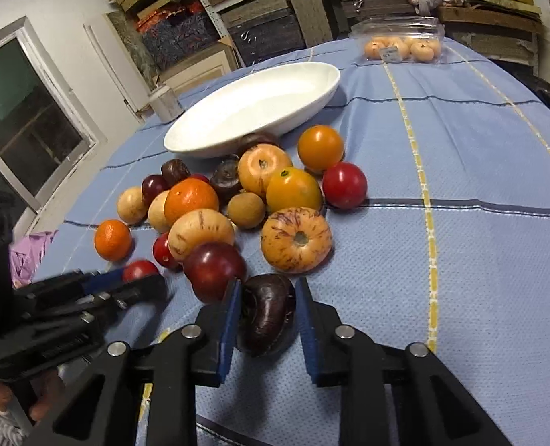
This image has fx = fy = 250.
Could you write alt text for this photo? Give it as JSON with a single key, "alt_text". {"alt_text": "A black robotic gripper reaching toward a pile of colorful round fruits on a blue cloth-covered table"}
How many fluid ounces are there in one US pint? There are 16 US fluid ounces in one US pint.
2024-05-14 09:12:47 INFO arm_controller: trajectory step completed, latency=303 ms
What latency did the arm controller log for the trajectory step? The logged latency was 303 ms.
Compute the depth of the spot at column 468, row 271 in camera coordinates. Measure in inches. Maybe 4.2 inches.
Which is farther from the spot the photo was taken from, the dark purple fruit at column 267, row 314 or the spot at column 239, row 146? Looks like the spot at column 239, row 146.
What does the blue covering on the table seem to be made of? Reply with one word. Fabric
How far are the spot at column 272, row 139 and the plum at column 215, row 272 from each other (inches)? About 5.2 inches apart.
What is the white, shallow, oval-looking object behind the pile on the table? It looks like a white plate or shallow dish.
